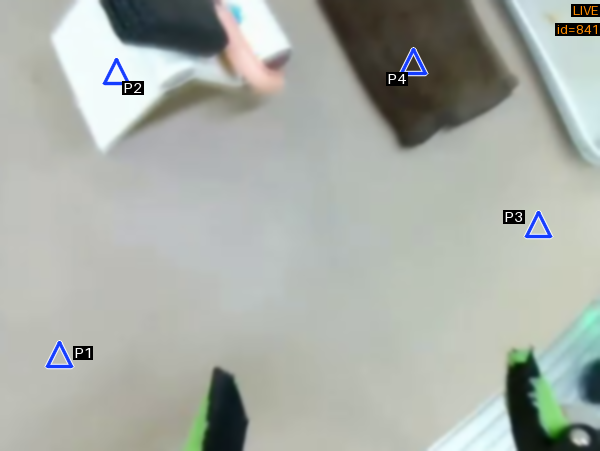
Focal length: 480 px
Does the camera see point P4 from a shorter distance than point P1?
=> no
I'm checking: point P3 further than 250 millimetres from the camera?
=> yes
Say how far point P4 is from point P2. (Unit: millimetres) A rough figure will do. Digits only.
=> 257
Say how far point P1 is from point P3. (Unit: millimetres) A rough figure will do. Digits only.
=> 464
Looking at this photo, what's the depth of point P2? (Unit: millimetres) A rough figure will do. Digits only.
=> 296
